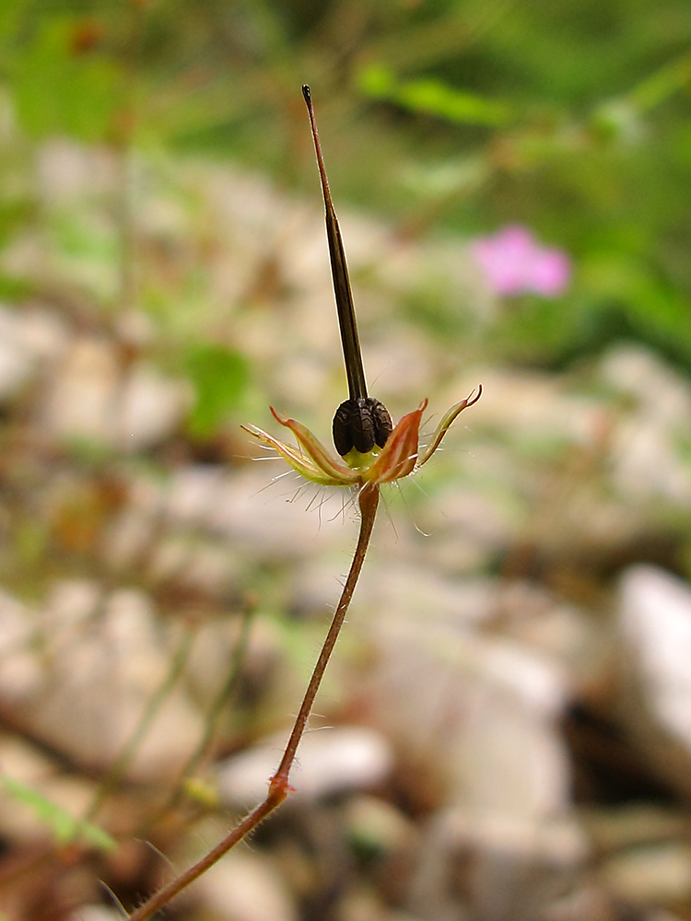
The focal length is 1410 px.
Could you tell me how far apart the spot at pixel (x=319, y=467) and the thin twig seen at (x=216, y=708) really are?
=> Estimated: 0.032 m.
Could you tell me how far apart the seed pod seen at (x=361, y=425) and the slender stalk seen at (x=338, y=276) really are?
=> Estimated: 0.008 m.
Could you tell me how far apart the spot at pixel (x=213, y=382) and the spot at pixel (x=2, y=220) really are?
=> Estimated: 0.028 m.
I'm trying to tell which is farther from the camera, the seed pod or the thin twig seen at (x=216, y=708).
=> The thin twig, it's more distant.
